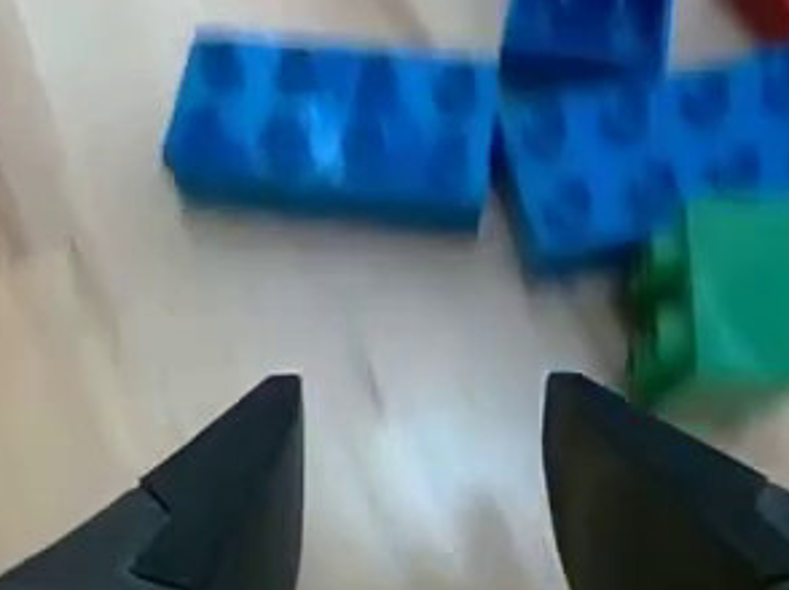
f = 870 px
Can u tell how long the small blue plastic brick seen at (320, 130) is
[cm] Return JSON.
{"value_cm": 6.2}
Would you mind estimating how wide the small blue plastic brick seen at (320, 130) is? [cm] Return JSON.
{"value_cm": 3.4}
The green block seen at (720, 347) vs the blue block seen at (621, 146), which is nearer the lens? Return JSON.
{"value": "green block"}
